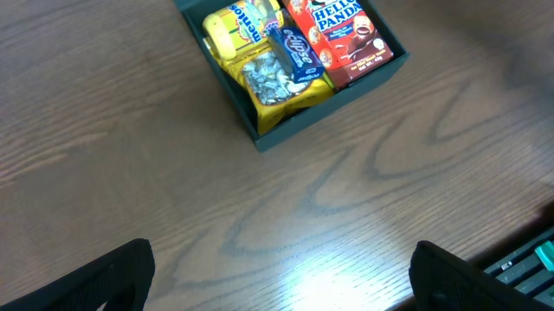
(1) Compared to 60 mm, is the blue packet wider? Return a boolean.
Solution: False
